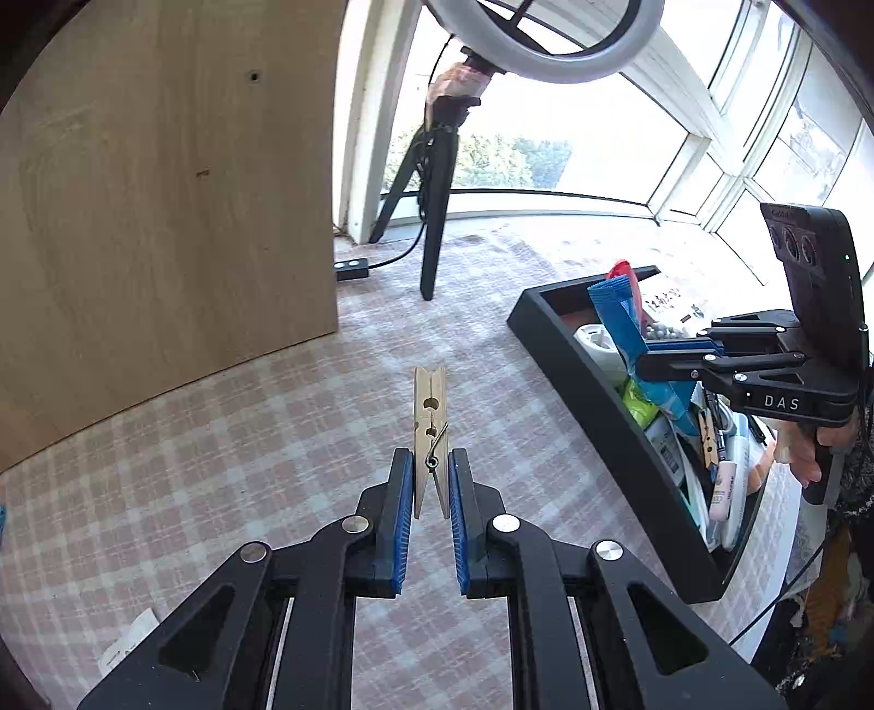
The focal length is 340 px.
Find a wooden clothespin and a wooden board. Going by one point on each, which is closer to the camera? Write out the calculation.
Wooden clothespin: at (429, 427), depth ≈ 11.4 cm
Wooden board: at (168, 250), depth ≈ 15.2 cm
Compare the depths: 11.4 < 15.2
Answer: wooden clothespin
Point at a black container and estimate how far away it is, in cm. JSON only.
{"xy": [544, 319], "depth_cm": 27.4}
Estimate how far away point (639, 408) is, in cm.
24.6
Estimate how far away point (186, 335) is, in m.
0.197
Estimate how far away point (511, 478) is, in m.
0.230
